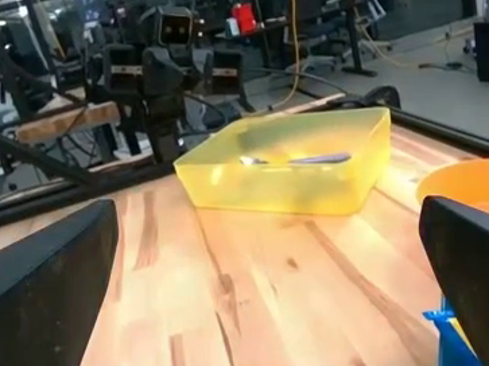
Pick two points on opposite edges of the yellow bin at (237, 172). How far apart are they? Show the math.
Physical span ≈ 27.2 cm
Opposite edges: (179, 175), (388, 159)
Span in pixels = sqrt((388 - 179)^2 + (175 - 159)^2) = 210 px
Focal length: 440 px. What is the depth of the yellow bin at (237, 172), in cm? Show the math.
Distance = focal length * physical span / span in pixels = 440 * 27.2 / 210 = 57.0 cm
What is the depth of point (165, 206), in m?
0.634
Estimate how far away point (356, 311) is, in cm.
34.6
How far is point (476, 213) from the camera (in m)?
0.094
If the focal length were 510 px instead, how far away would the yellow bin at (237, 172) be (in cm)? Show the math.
Distance = focal length * physical span / span in pixels = 510 * 27.2 / 210 = 66.1 cm
